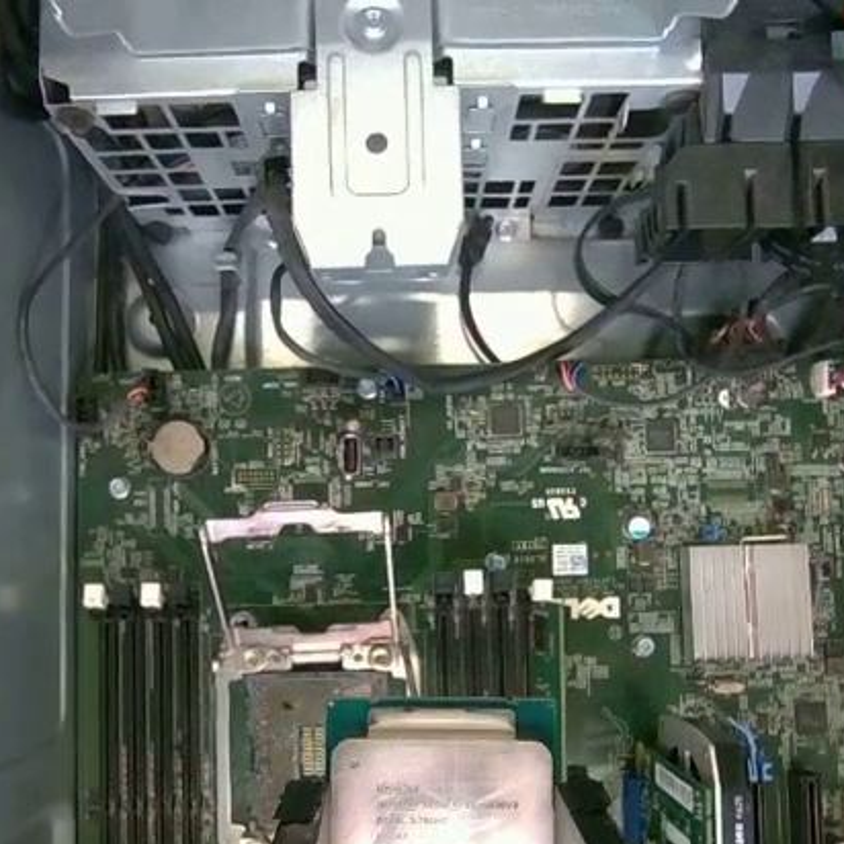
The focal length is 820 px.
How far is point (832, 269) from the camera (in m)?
0.231
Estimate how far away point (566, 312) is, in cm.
32.3
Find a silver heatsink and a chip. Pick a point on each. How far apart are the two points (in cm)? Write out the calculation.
Silver heatsink: pixel (746, 593), depth ≈ 29.3 cm
Chip: pixel (660, 431), depth ≈ 30.6 cm
Gap across the image ≈ 6.5 cm
Depth gap = 30.6 - 29.3 = 1.3 cm
Distance = √(gap across the image² + depth gap²) = √(6.5² + 1.3²) = 6.6 cm
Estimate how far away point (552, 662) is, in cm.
28.5
